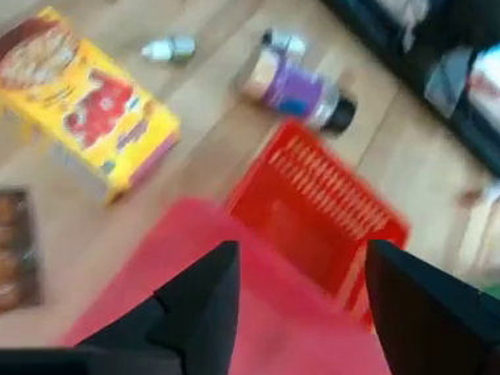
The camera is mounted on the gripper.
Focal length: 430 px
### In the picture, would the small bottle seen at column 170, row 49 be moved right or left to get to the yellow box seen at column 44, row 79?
left

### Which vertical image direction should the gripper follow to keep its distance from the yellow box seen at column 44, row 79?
down

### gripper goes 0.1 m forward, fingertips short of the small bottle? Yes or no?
yes

